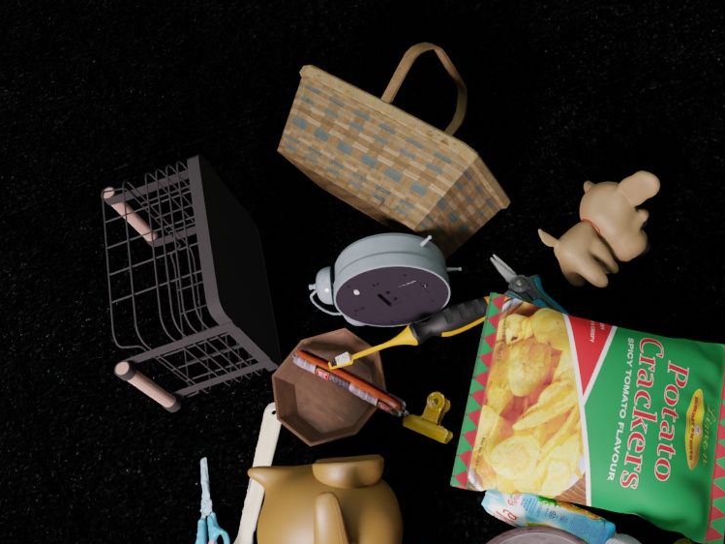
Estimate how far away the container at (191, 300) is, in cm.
97.7
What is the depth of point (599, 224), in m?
0.870
